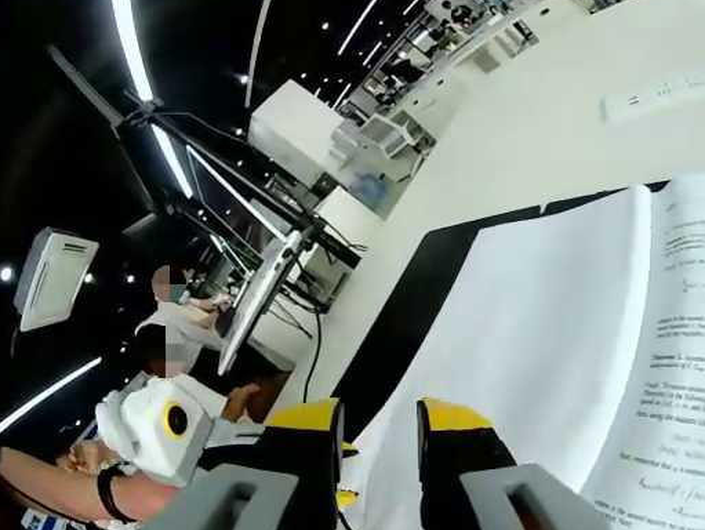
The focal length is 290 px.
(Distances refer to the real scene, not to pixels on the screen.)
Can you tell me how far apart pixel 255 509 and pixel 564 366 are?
0.506 ft

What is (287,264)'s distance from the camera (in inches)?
18.40

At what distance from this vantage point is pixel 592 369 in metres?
0.101

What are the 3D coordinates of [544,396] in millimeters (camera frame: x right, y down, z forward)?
(101, 70, 119)

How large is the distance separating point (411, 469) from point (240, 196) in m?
0.435

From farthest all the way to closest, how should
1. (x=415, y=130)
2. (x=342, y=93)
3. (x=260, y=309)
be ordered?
(x=342, y=93)
(x=415, y=130)
(x=260, y=309)

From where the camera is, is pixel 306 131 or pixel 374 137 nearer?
pixel 374 137

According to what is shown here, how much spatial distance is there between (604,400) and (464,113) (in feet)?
2.403

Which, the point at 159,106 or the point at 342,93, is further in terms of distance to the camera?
the point at 342,93

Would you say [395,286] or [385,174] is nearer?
[395,286]

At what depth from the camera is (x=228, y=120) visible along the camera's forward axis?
12.493ft

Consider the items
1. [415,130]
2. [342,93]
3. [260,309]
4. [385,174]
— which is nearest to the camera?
[260,309]

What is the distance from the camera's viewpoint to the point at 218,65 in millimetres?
2679

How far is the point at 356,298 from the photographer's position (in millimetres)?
459

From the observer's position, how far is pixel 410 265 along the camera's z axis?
14.55 inches

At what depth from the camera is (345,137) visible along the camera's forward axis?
11.428 ft

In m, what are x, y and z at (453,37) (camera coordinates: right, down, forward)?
(1.565, -3.807, 3.526)

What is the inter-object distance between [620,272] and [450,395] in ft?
0.458

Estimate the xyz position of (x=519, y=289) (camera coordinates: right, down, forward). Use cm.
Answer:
(12.1, 1.7, 18.7)

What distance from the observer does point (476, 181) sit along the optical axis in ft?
1.175

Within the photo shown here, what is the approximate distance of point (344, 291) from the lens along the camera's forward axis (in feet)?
1.735

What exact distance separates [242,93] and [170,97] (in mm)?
1254

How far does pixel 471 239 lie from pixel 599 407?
22.4 cm
